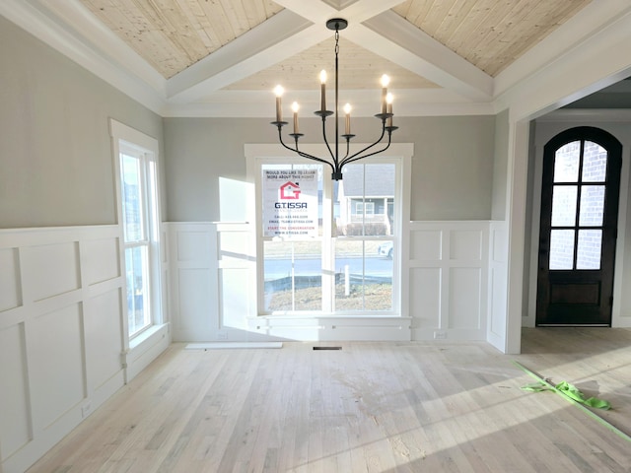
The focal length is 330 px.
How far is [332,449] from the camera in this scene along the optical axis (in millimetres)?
2078

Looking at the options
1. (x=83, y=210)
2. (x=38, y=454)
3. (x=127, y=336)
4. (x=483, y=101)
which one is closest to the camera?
(x=38, y=454)

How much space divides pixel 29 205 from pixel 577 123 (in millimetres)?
5432

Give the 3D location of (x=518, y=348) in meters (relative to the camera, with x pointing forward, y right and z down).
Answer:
(3.45, 2.09, 1.15)

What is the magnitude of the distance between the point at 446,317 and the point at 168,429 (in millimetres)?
2951

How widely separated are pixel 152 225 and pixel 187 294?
34.4 inches

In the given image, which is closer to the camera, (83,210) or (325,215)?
(83,210)

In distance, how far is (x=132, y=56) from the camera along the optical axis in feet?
9.02

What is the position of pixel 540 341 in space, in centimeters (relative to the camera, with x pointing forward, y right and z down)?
(380, 256, 119)

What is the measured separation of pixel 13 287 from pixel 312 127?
2.87 meters

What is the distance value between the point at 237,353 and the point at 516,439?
2.54 m

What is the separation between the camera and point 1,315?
1.76m

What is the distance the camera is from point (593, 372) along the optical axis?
3.04 meters

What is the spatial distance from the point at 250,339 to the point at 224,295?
0.59 meters

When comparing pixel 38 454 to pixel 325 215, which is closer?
pixel 38 454

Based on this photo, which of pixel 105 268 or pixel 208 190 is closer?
pixel 105 268

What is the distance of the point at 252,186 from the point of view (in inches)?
146

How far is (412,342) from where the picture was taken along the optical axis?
3.78 meters

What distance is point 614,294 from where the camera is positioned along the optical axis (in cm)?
425

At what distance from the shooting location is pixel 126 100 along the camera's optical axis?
2.96 m

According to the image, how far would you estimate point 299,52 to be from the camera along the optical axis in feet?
9.77

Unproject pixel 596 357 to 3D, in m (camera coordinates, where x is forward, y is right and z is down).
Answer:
(3.37, 2.83, 1.22)

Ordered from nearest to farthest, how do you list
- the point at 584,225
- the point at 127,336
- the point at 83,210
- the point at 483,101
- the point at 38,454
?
1. the point at 38,454
2. the point at 83,210
3. the point at 127,336
4. the point at 483,101
5. the point at 584,225
